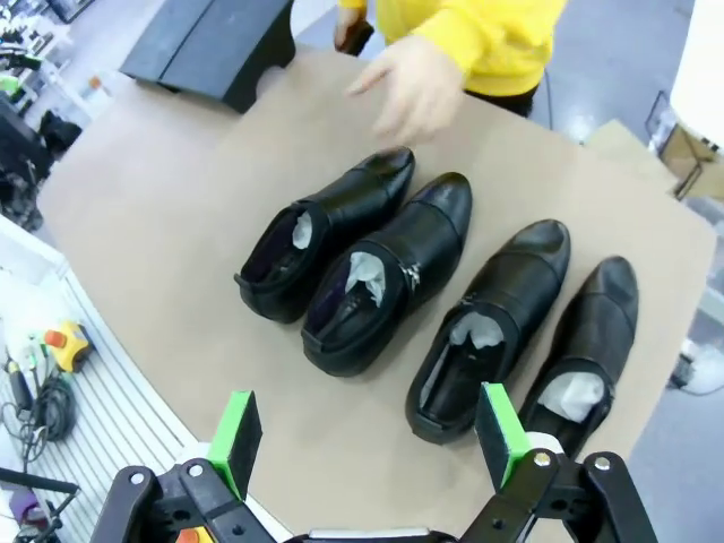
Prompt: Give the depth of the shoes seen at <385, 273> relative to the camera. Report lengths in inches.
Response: 15

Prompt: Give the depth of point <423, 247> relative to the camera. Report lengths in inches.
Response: 16

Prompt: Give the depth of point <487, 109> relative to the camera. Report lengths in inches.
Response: 21

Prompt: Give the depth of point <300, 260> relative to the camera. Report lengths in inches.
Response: 17

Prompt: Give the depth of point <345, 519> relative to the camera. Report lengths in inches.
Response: 15

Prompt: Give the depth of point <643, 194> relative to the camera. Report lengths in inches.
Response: 17

